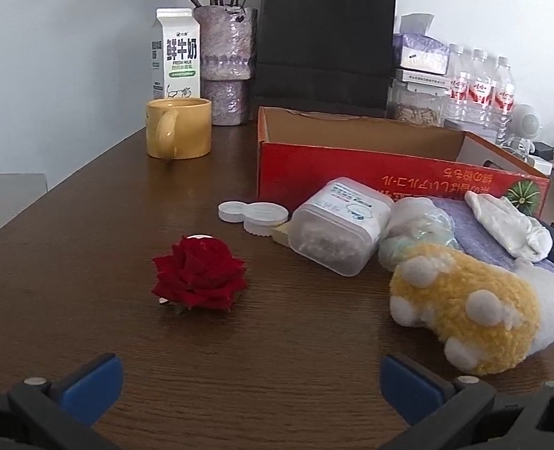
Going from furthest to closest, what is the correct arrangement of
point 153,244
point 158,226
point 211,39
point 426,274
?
1. point 211,39
2. point 158,226
3. point 153,244
4. point 426,274

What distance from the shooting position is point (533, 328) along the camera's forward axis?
0.607 ft

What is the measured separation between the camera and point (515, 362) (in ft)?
0.620

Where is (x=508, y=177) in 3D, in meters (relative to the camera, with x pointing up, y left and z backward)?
(0.053, -0.242, -0.372)

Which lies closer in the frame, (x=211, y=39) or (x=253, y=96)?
(x=211, y=39)

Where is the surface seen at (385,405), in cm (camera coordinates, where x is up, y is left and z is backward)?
(-9.2, -5.7, -18.8)

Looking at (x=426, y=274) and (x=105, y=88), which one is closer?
(x=426, y=274)

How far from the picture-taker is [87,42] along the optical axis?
0.803 m

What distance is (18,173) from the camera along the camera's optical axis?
93.9 centimetres

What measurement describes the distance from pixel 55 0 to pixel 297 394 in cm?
100.0

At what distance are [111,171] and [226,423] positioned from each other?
40.8cm

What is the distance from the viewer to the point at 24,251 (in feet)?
0.981

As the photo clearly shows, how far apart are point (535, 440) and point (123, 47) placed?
0.957 meters

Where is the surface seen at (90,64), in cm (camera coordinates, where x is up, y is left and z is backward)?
(38.5, 42.7, -82.5)

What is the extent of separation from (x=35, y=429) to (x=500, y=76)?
96.8cm

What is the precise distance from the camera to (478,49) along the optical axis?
77.1 cm

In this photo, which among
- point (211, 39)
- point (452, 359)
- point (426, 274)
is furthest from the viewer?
point (211, 39)

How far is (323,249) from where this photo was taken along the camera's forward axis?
11.65 inches

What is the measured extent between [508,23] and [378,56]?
379mm

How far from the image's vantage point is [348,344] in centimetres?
23.1

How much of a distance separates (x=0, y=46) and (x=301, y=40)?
30.25 inches

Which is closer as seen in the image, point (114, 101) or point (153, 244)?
point (153, 244)

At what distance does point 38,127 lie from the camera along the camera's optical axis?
35.01 inches
